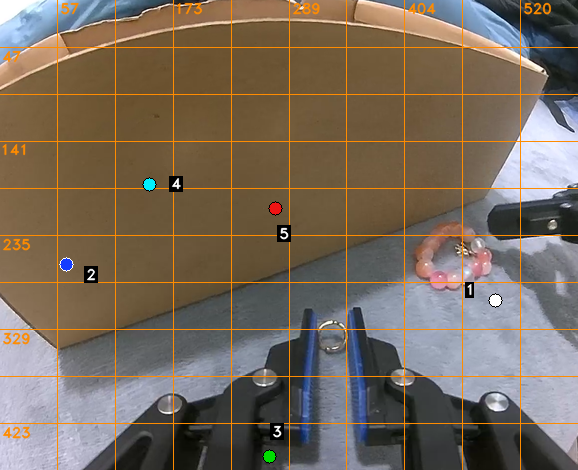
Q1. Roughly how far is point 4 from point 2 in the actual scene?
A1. 1.7 inches

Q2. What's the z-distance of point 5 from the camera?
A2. 4.3 inches

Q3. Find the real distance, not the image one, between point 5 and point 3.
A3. 3.6 inches

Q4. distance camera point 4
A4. 3.1 inches

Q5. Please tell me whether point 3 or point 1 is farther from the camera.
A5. Point 1

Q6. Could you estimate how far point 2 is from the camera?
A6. 3.3 inches

